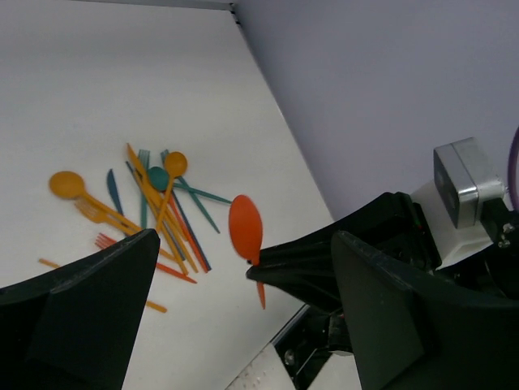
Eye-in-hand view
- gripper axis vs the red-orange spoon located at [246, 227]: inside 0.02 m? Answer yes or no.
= No
